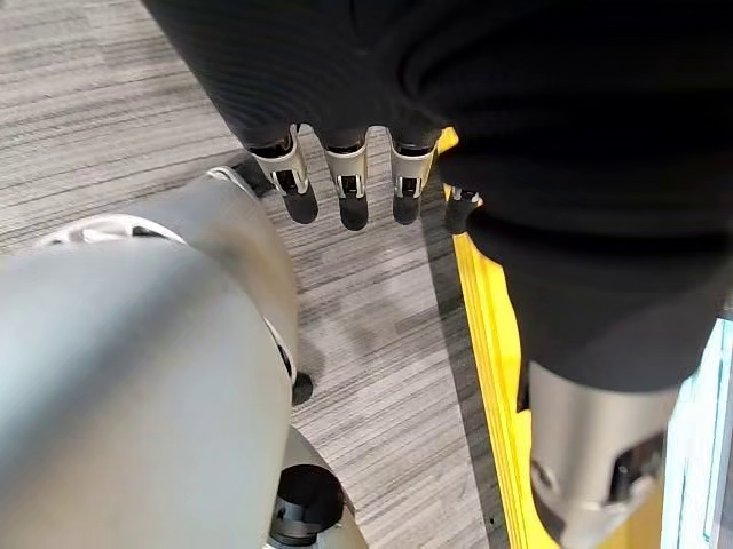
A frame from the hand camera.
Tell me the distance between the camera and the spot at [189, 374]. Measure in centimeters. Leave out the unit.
11.0
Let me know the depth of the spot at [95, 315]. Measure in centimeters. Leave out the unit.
10.3
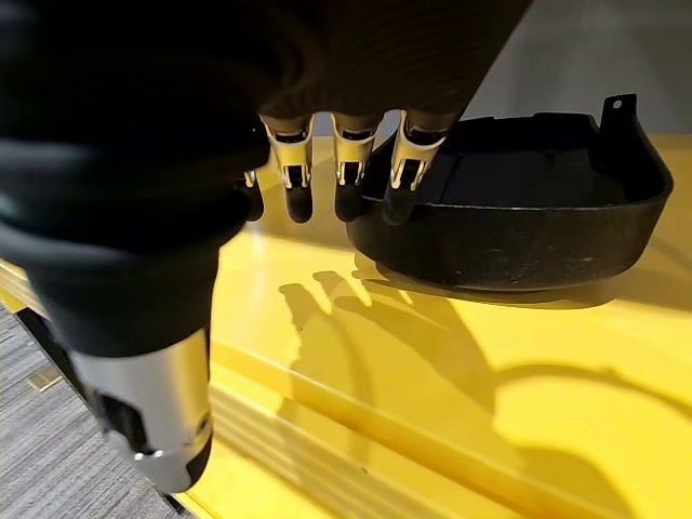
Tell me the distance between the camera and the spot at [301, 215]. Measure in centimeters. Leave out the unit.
17.2
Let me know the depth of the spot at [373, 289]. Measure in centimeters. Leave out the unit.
20.9
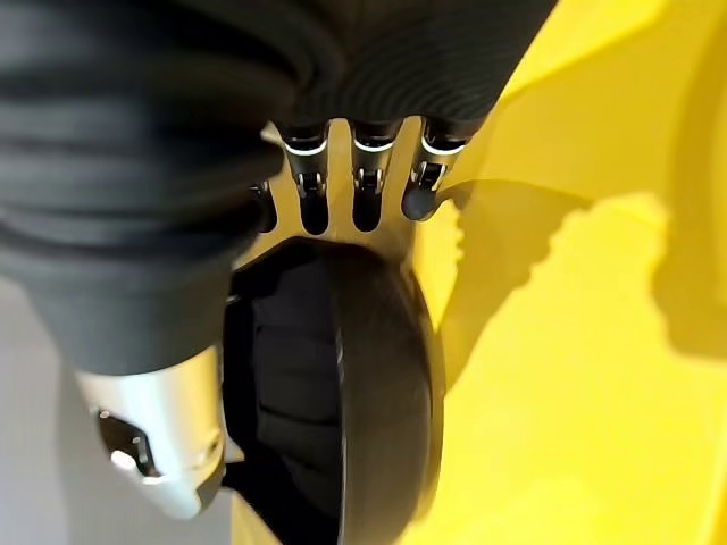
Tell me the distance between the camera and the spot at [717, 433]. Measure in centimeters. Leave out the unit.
12.9
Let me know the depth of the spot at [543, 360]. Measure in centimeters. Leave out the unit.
17.1
